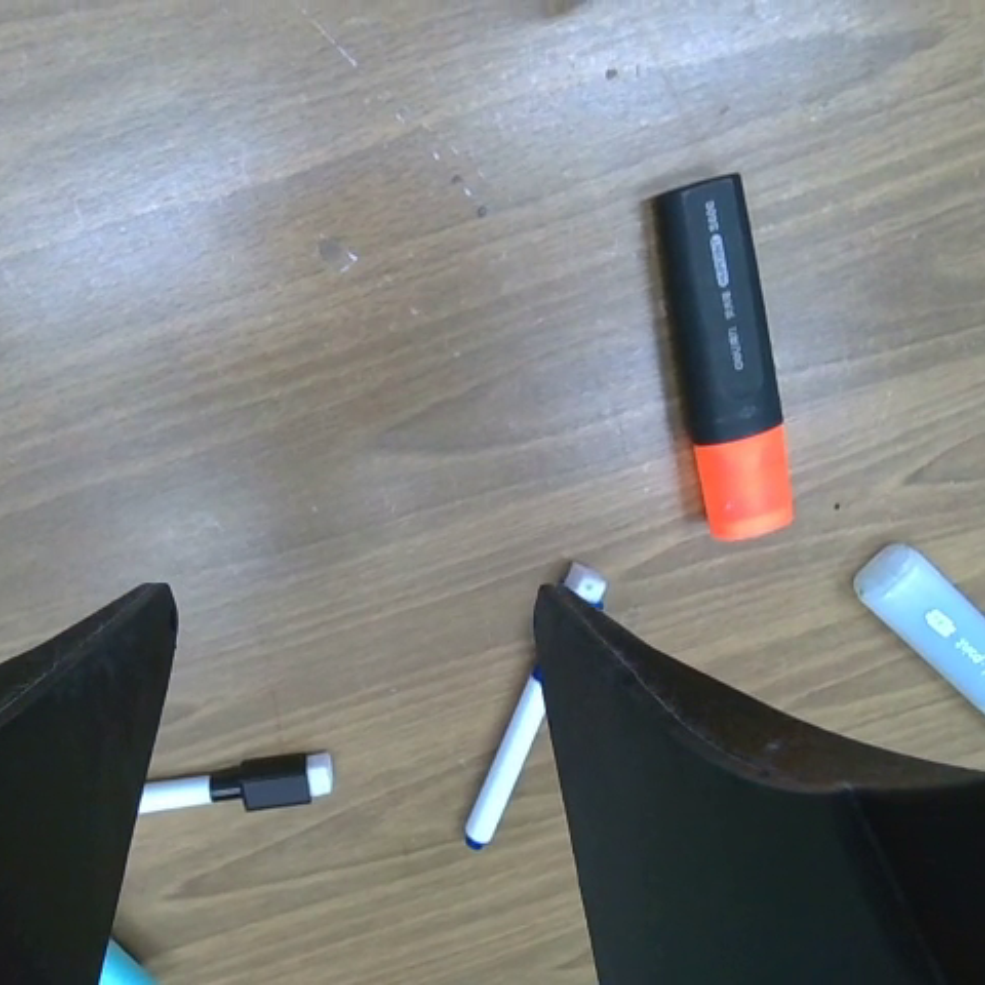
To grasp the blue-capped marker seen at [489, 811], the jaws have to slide right.
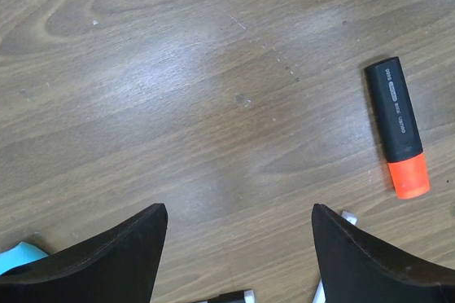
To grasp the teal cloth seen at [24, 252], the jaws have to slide left.
